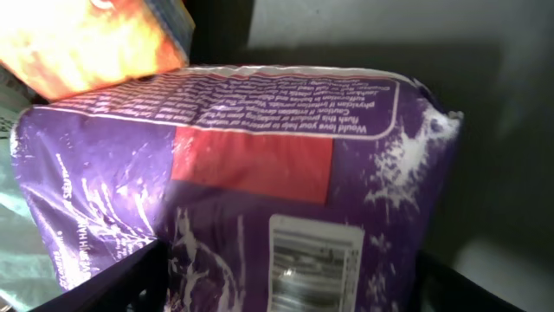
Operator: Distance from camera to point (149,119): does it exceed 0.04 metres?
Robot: yes
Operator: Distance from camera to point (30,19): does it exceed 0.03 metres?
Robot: yes
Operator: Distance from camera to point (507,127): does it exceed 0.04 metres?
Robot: yes
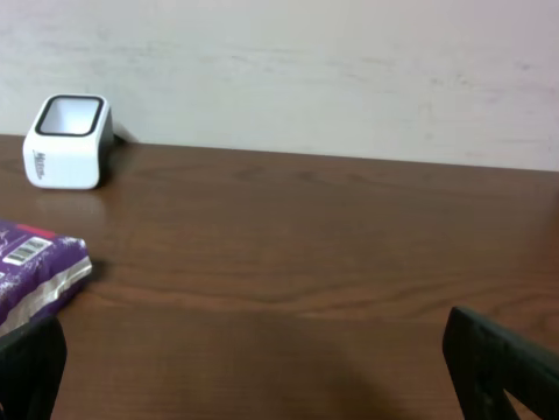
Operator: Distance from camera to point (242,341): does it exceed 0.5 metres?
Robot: no
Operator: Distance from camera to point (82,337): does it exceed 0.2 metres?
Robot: yes
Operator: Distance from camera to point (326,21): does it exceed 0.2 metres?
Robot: yes
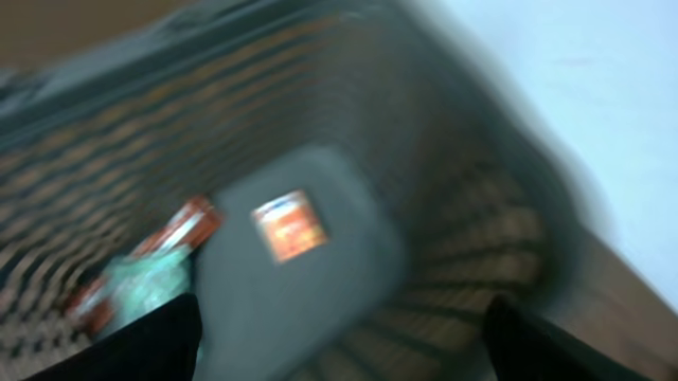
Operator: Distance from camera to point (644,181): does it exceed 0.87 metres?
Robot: no
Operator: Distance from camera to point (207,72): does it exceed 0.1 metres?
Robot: yes
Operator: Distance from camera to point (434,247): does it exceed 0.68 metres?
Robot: no
